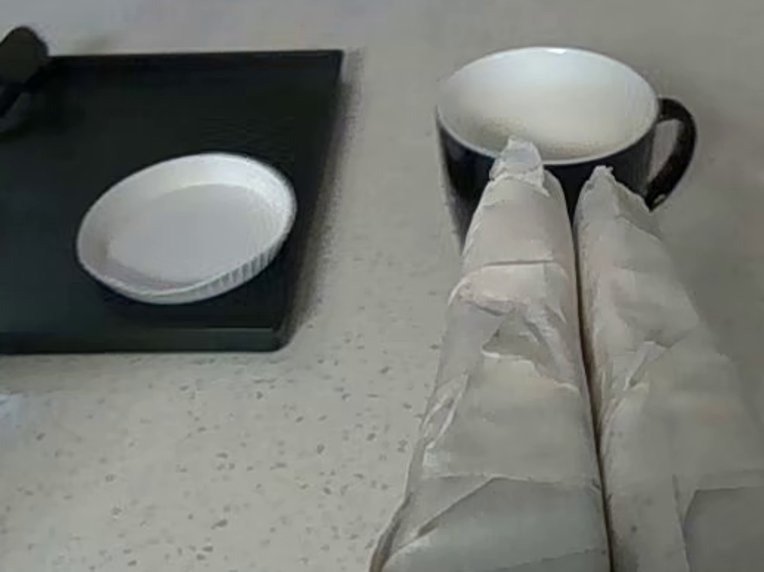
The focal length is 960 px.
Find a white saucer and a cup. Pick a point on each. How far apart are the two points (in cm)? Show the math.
White saucer: pixel (183, 231), depth ≈ 47.0 cm
Cup: pixel (565, 98), depth ≈ 44.5 cm
Gap in the image plane ≈ 19.5 cm
Depth gap = 47.0 − 44.5 = 2.5 cm
Straight-line distance = √(gap in the image plane² + depth gap²) = √(19.5² + 2.5²) = 19.7 cm
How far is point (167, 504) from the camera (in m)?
0.361
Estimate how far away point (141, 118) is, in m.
0.544
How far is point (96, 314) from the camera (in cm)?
43.1
